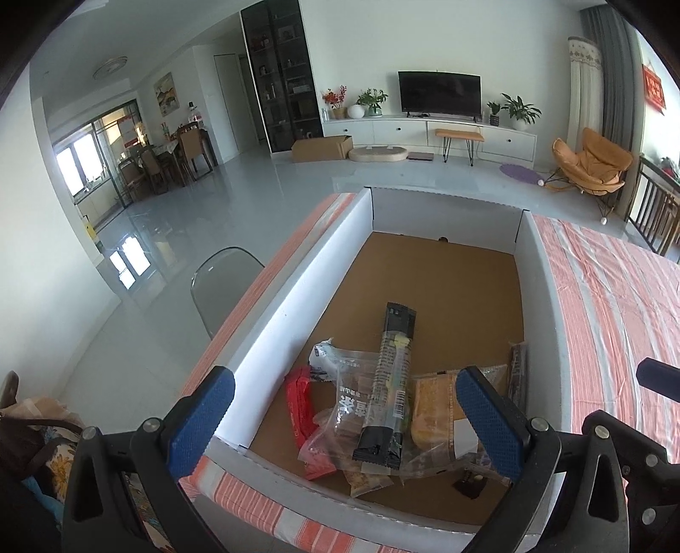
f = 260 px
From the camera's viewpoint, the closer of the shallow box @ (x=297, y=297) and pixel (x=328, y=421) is pixel (x=328, y=421).
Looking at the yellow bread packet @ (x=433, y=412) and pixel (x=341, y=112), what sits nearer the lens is the yellow bread packet @ (x=433, y=412).
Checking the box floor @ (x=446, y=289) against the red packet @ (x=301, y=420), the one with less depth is the red packet.
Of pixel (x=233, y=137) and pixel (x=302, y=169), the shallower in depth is pixel (x=302, y=169).
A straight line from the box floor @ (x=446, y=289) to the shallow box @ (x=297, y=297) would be 0.21 metres long.
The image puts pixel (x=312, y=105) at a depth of 2.43 metres.
